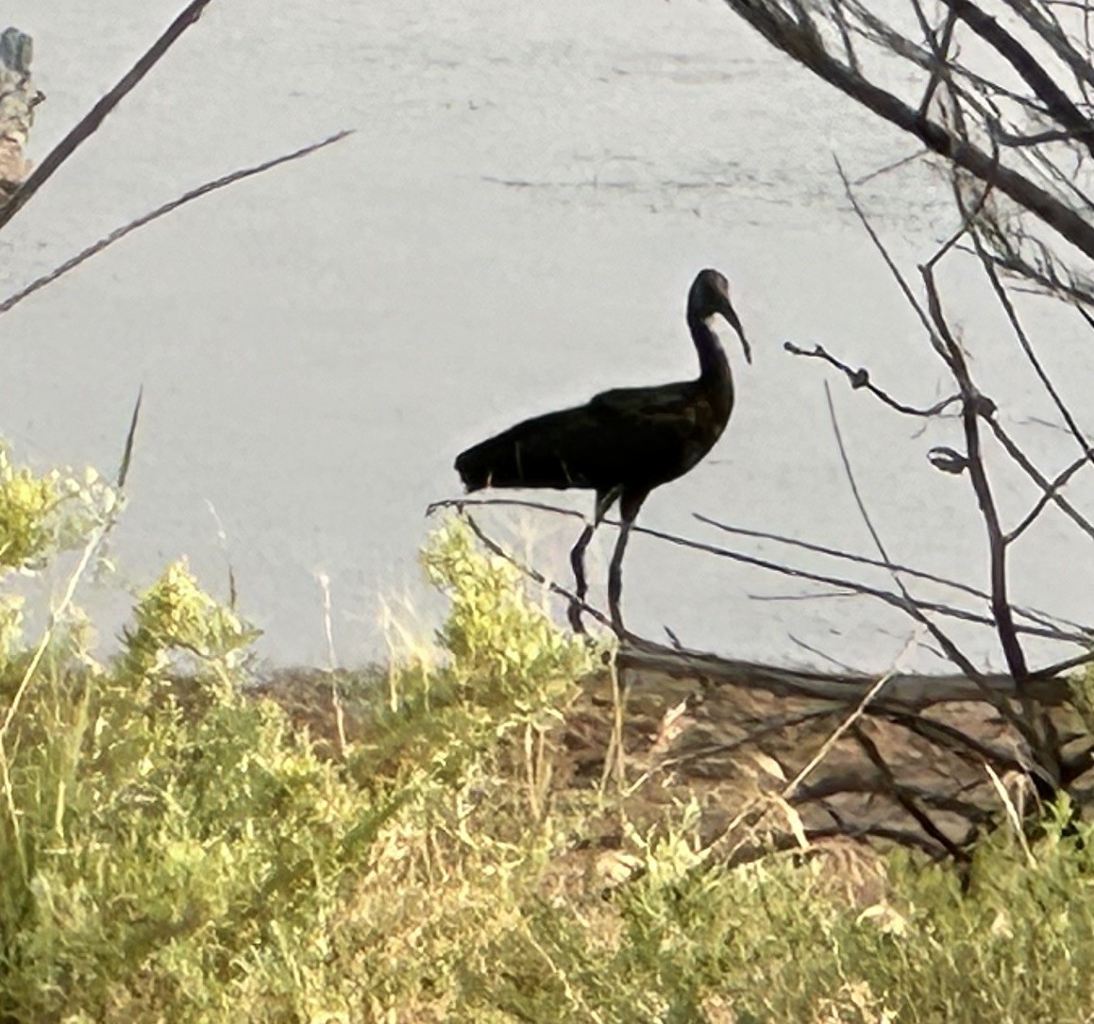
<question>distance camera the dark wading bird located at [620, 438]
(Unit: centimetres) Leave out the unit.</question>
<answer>336.5</answer>
